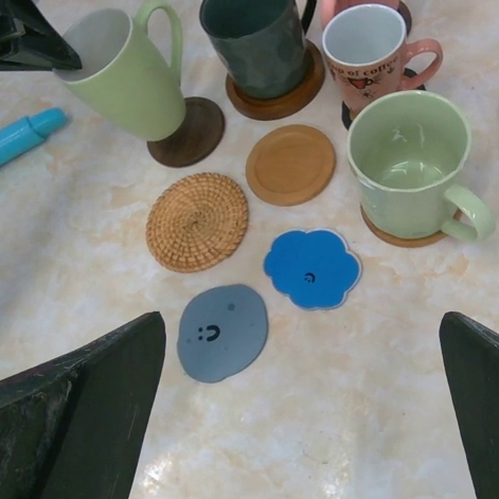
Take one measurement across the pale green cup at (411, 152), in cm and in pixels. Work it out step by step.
Physical size: about 11.3 cm
Opposite edges: (396, 92), (433, 233)
Size in the image = sqrt((433 - 396)^2 + (233 - 92)^2) = 146 px
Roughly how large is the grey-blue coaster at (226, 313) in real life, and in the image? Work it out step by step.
Physical size: about 8.2 cm
Opposite edges: (223, 286), (223, 378)
Size in the image = 378 - 286 = 92 px
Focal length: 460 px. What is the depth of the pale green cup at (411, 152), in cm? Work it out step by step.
Distance = focal length * physical size / size in the image = 460 * 11.3 / 146 = 35.6 cm
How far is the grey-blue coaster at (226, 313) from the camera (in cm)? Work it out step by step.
Distance = focal length * physical size / size in the image = 460 * 8.2 / 92 = 41.0 cm
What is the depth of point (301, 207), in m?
0.43
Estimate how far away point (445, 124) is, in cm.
34.2
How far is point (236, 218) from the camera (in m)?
0.44
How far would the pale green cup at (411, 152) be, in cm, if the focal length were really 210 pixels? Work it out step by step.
Distance = focal length * physical size / size in the image = 210 * 11.3 / 146 = 16.3 cm
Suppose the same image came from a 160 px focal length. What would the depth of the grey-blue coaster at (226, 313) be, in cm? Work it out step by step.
Distance = focal length * physical size / size in the image = 160 * 8.2 / 92 = 14.3 cm
